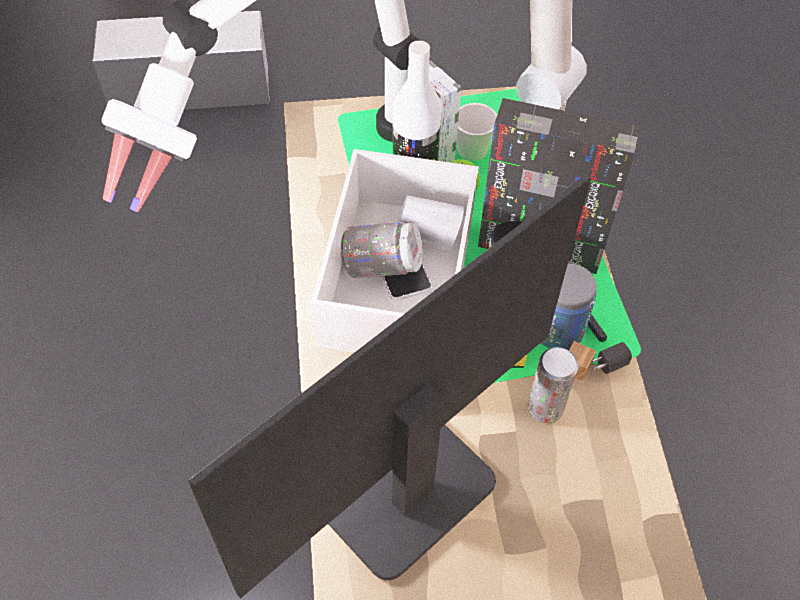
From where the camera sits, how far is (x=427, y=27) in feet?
10.244

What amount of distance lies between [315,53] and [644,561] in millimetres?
2199

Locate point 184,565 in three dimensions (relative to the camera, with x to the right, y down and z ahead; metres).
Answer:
(-0.479, 0.590, 2.105)

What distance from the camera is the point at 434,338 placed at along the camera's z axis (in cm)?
102.0

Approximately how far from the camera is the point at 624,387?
1411 millimetres

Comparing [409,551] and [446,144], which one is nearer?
[409,551]

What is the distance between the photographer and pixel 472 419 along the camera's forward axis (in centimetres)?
137.8

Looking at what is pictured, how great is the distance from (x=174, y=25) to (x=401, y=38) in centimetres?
35.4

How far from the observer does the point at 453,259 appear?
1.534m

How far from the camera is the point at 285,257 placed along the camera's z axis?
2.586 metres

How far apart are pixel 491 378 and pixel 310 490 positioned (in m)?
0.323

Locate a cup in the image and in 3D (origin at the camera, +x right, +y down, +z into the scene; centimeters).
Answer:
(433, 220), at (5.2, -12.5, 148.2)

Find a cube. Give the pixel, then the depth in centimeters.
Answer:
(583,358), 139.5 centimeters

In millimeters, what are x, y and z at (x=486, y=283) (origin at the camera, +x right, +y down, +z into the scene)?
(94, -18, 1025)

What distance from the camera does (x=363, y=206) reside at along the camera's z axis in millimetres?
1594

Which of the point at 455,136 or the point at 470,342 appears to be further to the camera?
the point at 455,136

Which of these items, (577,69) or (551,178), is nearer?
(551,178)

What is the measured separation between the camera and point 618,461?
134.4cm

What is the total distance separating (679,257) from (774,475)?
65.4 cm
